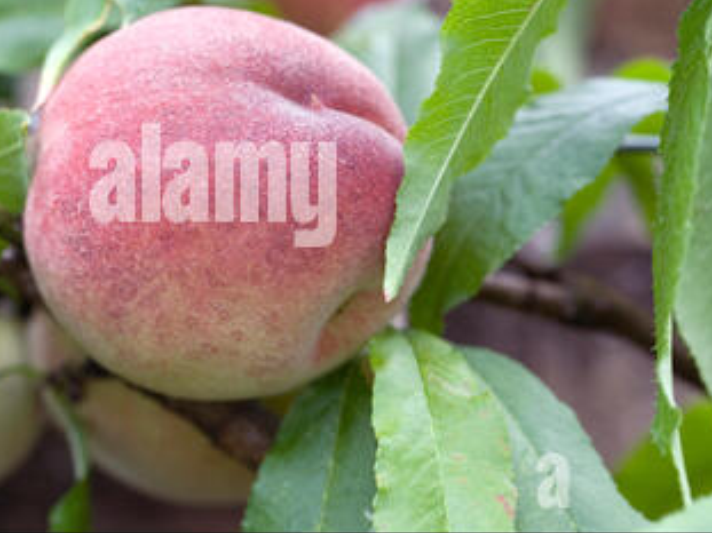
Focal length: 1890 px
From the image, the width of the peach at 200,227 is estimated at 63 millimeters.
From the lens, the peach at 200,227 is about 304 millimeters away.
From the lens, the narrow pointed leaf at 527,184 is about 346 millimeters away.
